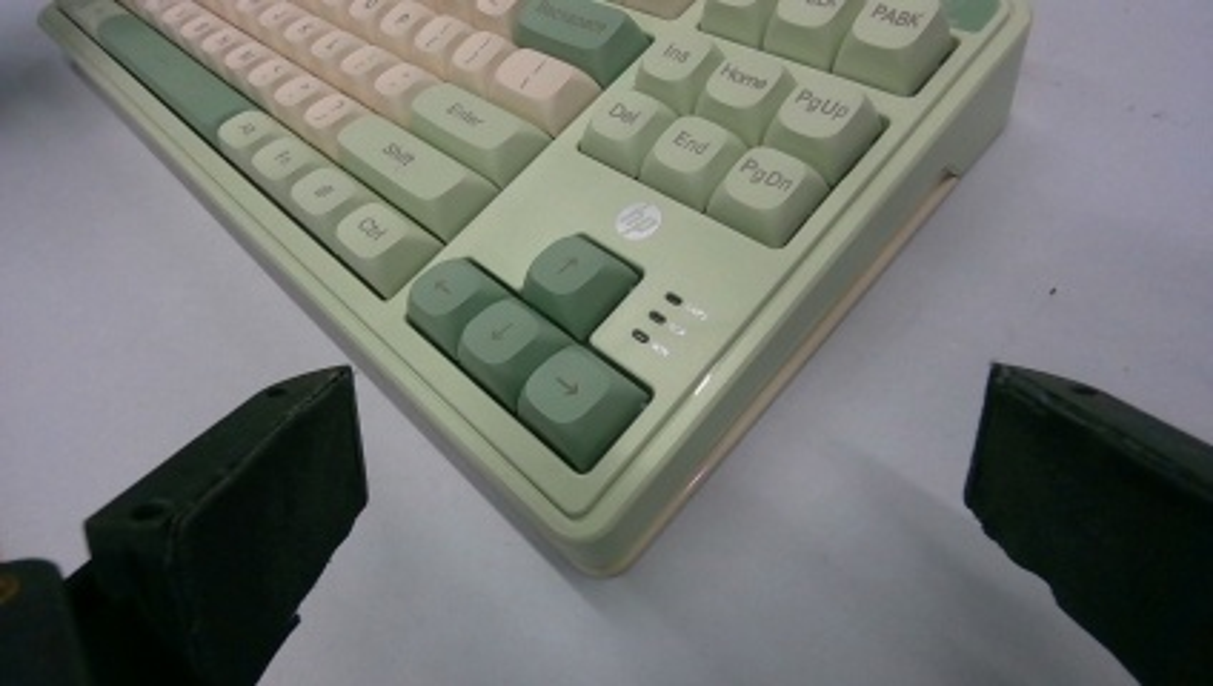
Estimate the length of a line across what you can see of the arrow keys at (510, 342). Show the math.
Physical span ≈ 1.6 cm
Endpoints: (477, 379), (535, 316)
Span in the image = √((535 - 477)² + (379 - 316)²) = 86 px
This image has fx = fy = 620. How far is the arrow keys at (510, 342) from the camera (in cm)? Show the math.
Distance = focal length × physical span / span in the image = 620 × 1.6 / 86 = 11.5 cm
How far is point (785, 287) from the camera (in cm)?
11.7
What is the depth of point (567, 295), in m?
0.120
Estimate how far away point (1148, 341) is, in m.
0.122
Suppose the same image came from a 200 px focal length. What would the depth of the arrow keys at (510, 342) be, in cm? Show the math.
Distance = focal length × physical span / span in the image = 200 × 1.6 / 86 = 3.7 cm
